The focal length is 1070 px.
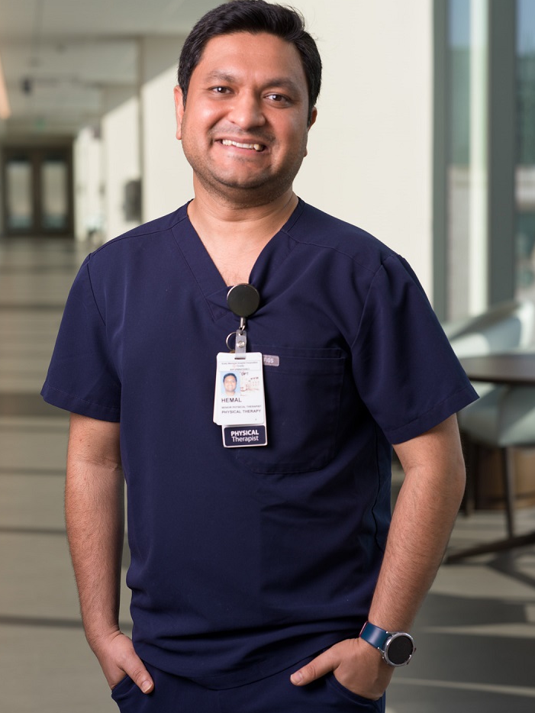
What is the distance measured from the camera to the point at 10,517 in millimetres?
5361

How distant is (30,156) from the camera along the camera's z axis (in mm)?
45001

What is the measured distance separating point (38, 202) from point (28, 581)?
4201 centimetres

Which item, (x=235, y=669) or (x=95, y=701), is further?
(x=95, y=701)

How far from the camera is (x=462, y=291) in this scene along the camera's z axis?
25.8 feet

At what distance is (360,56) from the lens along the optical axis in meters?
7.67

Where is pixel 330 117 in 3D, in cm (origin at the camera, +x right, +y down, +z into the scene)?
(45, -172, 770)

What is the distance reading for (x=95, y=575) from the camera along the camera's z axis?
1.62 metres

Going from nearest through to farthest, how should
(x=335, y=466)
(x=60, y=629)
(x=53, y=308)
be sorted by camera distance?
(x=335, y=466)
(x=60, y=629)
(x=53, y=308)

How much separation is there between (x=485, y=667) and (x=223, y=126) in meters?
2.57

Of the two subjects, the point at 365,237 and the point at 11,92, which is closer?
the point at 365,237

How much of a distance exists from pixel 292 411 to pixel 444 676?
7.54ft

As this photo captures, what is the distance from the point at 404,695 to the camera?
3296 mm

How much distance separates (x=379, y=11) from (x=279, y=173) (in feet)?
21.7

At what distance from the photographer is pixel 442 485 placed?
1.44 m

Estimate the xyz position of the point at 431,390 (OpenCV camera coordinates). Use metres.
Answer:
(0.22, 0.04, 1.42)

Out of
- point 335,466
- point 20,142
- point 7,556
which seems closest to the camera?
point 335,466

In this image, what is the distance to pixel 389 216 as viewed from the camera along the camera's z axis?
7.92 meters

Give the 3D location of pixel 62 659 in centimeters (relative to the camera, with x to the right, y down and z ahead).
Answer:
(-68, 101, 359)

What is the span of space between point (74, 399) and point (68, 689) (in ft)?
6.75

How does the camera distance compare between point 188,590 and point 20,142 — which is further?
point 20,142

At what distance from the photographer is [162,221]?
1553 millimetres

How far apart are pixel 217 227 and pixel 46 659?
2.49 m
